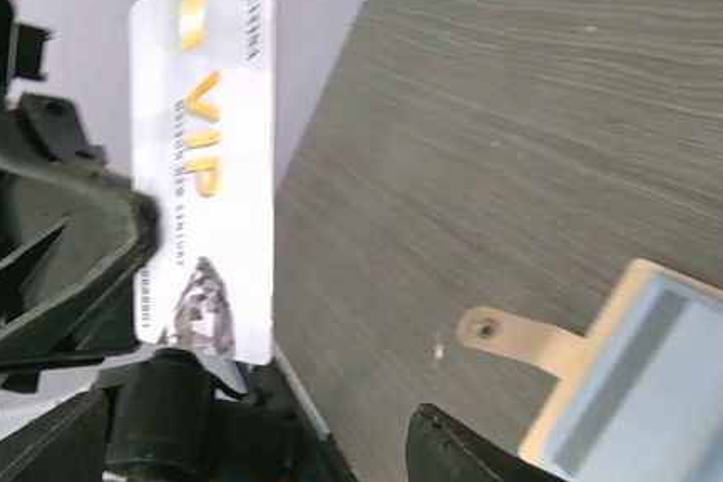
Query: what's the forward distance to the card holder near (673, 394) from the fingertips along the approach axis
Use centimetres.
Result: For the fingertips to be even with the card holder near (673, 394), the arm must advance 5.9 cm.
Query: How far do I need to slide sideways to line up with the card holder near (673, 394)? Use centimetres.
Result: I need to move sideways to line up with the card holder near (673, 394), and the move is 15.7 cm to the right.
